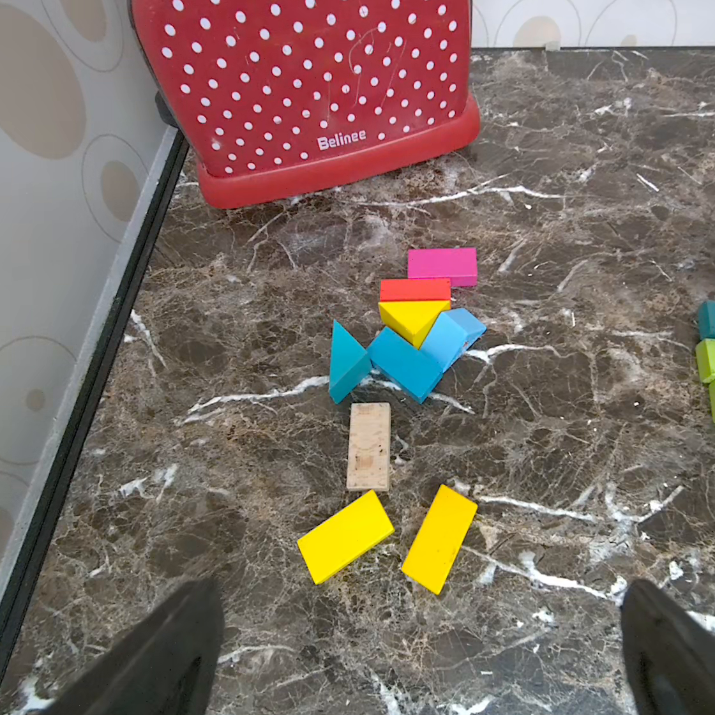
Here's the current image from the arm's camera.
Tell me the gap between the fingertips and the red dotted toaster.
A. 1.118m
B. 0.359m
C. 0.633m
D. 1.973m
B.
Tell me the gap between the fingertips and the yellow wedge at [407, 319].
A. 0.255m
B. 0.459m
A.
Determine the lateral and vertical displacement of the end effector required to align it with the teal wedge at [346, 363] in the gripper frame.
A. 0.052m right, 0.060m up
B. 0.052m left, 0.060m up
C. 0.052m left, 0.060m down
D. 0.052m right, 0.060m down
C.
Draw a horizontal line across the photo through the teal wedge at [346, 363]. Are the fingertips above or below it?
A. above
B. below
B.
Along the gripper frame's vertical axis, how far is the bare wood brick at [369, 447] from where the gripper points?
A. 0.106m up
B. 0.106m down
B.
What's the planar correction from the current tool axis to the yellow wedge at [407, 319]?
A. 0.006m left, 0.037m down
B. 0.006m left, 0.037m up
A.
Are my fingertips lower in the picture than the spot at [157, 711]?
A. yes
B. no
B.
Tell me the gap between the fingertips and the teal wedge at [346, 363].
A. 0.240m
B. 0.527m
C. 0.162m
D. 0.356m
A.
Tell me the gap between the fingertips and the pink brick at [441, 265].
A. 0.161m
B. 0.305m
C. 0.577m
B.
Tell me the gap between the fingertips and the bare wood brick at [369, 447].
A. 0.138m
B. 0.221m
B.
